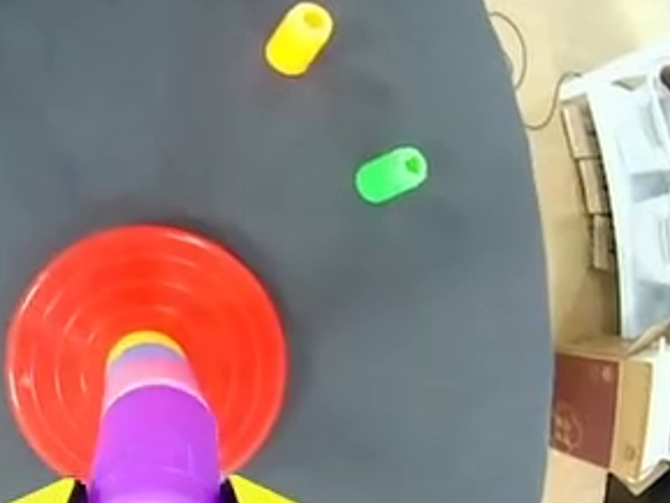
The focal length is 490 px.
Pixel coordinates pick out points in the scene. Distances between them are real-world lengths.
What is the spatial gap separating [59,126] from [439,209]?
0.270 metres

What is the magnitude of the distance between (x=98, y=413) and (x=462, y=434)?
272mm

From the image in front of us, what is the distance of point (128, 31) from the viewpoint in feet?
0.942

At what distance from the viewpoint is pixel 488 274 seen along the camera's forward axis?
379 millimetres

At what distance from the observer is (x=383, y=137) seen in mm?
351

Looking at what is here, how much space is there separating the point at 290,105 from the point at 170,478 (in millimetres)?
274

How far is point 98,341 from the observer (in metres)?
0.248

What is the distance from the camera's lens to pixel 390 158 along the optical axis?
0.308 meters

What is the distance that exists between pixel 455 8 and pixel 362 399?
1.097ft

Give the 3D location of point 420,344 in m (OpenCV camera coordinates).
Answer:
(0.064, 0.064, 0.351)

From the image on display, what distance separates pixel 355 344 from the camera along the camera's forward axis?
0.331 meters

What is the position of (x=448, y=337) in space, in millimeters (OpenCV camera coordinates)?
(88, 61, 361)

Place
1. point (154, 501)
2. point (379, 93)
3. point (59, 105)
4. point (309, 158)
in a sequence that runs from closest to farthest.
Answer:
point (154, 501) < point (59, 105) < point (309, 158) < point (379, 93)

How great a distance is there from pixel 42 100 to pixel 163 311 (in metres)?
0.159

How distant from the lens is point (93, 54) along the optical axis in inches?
10.91

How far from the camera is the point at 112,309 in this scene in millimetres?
253

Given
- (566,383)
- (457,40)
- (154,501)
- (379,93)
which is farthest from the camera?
(566,383)

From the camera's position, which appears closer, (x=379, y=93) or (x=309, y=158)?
(x=309, y=158)

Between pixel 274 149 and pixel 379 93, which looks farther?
pixel 379 93

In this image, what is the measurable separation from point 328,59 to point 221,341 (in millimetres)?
213

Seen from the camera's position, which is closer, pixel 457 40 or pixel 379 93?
pixel 379 93

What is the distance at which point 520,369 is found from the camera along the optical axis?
38.8cm

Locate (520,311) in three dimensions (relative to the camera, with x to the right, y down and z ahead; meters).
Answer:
(0.159, 0.044, 0.390)
